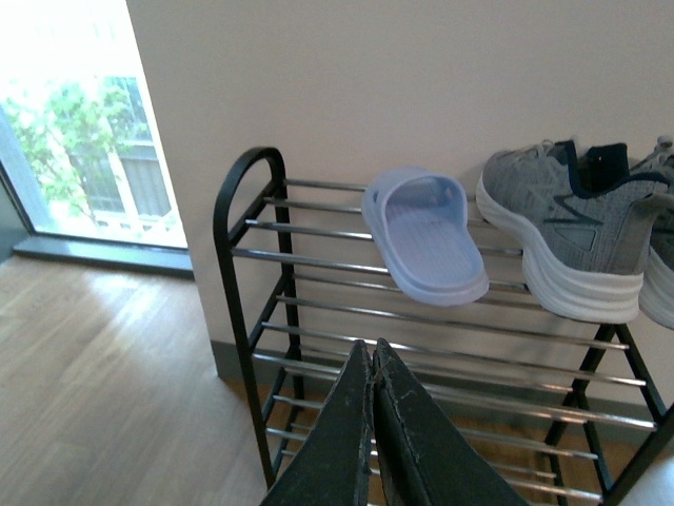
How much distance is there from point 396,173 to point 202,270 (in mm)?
429

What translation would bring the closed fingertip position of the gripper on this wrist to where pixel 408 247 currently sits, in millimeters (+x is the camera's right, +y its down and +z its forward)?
(60, -33, 300)

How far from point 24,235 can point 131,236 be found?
38.0 cm

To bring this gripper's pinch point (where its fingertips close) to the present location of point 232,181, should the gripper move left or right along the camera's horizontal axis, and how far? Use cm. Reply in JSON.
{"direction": "left", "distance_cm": 11.4}

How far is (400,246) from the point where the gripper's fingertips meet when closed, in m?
0.307

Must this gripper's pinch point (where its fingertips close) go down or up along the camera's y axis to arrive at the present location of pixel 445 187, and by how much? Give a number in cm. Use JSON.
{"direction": "up", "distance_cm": 9.4}

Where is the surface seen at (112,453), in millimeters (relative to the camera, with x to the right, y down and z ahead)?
(-431, 376, 796)

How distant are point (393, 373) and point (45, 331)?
1.266m

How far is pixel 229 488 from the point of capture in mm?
740

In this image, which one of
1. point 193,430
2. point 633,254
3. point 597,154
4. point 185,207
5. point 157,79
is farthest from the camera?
point 193,430

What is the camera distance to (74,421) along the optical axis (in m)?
0.856

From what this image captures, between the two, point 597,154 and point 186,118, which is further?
point 186,118

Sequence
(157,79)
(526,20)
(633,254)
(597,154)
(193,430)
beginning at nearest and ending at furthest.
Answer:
(633,254) → (597,154) → (526,20) → (157,79) → (193,430)

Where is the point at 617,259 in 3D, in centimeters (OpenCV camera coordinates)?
(20.0, 0.2, 29.6)

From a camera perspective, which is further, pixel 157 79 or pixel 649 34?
pixel 157 79

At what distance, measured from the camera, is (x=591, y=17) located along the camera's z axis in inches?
16.62

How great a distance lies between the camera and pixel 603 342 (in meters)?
0.549

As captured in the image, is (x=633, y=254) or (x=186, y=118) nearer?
(x=633, y=254)

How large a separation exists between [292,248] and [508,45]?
1.280 feet

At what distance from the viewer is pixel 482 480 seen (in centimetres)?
6.0

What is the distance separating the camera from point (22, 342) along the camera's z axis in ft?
3.441

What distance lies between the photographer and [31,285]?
4.087 feet

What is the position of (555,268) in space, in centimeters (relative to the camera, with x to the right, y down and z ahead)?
(17.3, 0.8, 33.1)

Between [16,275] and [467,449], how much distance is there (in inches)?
62.69

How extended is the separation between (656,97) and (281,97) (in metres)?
0.424

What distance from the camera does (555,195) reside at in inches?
13.61

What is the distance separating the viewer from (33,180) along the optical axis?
1.341 m
